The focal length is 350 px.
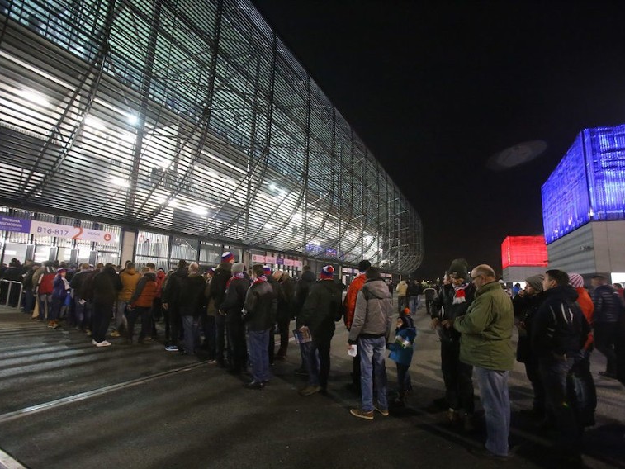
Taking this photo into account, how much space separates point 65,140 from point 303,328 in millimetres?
9434

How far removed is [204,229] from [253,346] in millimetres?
12453

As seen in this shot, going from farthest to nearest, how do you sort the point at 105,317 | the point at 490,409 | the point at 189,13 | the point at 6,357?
the point at 189,13
the point at 105,317
the point at 6,357
the point at 490,409

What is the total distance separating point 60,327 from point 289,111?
1602 cm

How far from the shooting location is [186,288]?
7204 millimetres

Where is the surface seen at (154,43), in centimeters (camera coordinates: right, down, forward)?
(-534, -646, 1154)

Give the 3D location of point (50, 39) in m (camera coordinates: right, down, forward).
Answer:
(-6.74, -5.03, 8.72)

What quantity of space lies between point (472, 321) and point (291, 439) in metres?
2.23

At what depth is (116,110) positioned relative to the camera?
1075cm

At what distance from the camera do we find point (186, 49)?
42.4ft

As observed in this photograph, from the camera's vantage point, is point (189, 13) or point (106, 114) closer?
point (106, 114)

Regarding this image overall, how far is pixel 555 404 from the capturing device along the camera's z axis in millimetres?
3526

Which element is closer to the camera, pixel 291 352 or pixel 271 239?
pixel 291 352

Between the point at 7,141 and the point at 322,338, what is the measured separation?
9.92 metres

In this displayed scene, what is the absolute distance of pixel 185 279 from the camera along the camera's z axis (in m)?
7.28

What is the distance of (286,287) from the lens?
764 centimetres

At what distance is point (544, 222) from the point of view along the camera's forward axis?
66.2 meters

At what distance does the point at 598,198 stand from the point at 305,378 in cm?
4261

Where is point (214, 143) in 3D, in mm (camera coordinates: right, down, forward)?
(-4167, -3856, 14491)

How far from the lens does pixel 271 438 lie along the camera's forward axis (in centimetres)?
361

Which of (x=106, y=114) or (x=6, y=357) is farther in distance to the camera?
(x=106, y=114)

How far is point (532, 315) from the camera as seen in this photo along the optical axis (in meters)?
4.44

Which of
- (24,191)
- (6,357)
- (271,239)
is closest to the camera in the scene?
(6,357)
